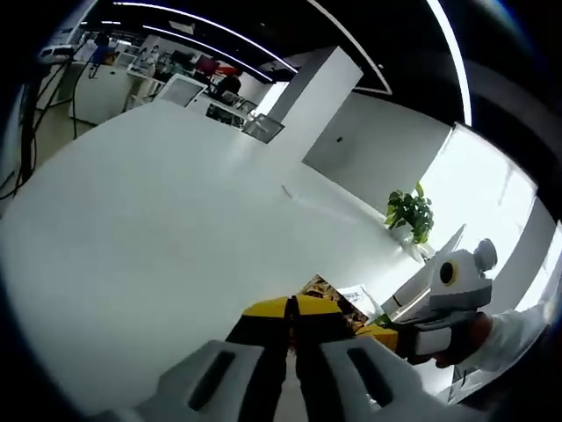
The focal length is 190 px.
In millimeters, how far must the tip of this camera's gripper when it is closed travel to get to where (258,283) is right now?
50

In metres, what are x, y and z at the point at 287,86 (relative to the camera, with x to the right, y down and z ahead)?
(0.052, -2.121, 2.649)

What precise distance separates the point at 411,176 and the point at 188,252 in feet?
9.36

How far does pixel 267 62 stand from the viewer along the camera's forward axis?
14.570ft

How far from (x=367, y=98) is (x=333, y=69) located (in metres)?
1.19

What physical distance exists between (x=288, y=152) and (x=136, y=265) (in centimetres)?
288.4

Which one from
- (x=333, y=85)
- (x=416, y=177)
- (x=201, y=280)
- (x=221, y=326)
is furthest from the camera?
(x=333, y=85)

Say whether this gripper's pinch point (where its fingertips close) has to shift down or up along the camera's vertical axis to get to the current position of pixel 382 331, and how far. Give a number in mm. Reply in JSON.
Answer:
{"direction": "down", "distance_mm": 45}

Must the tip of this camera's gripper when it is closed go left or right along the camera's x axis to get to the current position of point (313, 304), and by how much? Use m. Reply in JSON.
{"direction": "right", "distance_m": 0.019}

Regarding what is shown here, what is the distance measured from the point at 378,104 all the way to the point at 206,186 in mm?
3719

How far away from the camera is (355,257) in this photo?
35.6 centimetres

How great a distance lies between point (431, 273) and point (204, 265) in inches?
10.99

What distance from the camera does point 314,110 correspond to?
253.3 cm

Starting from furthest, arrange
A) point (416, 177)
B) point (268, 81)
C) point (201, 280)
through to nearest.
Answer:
point (268, 81) > point (416, 177) > point (201, 280)

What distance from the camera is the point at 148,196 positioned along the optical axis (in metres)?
0.16

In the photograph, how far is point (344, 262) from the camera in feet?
1.01

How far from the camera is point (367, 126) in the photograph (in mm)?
2859

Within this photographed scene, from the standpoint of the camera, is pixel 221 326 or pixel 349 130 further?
pixel 349 130

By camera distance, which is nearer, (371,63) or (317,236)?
(317,236)

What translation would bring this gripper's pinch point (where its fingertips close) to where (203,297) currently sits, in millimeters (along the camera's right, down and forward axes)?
(-59, 15, -5)

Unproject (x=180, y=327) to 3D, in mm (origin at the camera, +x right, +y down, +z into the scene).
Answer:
(-68, 75, 89)

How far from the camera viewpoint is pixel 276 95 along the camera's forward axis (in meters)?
4.71

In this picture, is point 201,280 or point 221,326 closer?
point 221,326

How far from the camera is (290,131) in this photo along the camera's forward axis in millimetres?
2611

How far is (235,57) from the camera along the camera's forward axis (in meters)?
4.14

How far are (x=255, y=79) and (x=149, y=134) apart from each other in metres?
6.14

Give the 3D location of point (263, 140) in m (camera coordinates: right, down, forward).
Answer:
(-0.237, -0.811, 2.008)
